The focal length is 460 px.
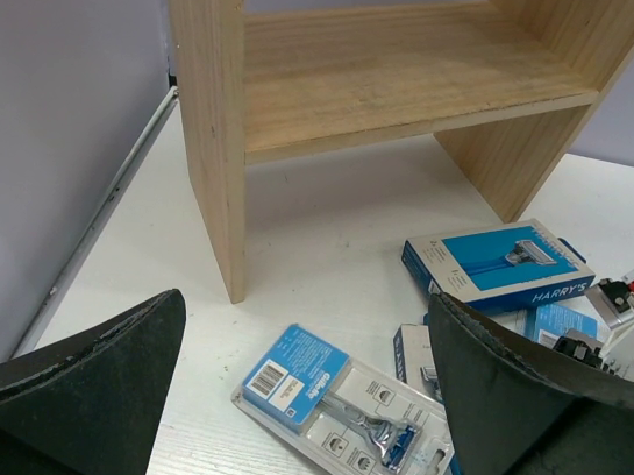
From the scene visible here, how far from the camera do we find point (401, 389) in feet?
1.394

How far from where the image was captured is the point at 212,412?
42.5cm

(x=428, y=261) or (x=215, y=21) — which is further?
(x=428, y=261)

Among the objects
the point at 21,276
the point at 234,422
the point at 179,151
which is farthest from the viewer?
the point at 179,151

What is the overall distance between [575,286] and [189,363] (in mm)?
433

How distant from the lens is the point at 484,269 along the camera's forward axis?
1.677ft

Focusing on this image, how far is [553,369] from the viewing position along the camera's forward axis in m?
0.082

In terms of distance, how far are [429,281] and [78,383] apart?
455 millimetres

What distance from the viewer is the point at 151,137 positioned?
66.1cm

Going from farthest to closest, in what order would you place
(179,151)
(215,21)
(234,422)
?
(179,151) → (234,422) → (215,21)

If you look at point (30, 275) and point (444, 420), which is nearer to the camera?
point (444, 420)

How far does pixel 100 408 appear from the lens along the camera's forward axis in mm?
92

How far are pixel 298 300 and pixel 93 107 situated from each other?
1.094 ft

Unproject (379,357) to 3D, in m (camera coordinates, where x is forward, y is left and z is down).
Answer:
(0.479, -0.066, 0.127)

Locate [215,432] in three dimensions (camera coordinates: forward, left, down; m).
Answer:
(0.414, 0.092, 0.178)

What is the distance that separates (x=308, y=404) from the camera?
40.5 centimetres

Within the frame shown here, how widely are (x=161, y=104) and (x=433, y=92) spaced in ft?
1.611

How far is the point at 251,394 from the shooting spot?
418 mm

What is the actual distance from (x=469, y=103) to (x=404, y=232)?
214 millimetres

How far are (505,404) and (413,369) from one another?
1.214 ft

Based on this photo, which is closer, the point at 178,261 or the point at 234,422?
the point at 234,422

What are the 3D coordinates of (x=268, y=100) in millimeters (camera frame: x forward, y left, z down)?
(379, 40, -112)

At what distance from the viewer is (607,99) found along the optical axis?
2.210ft
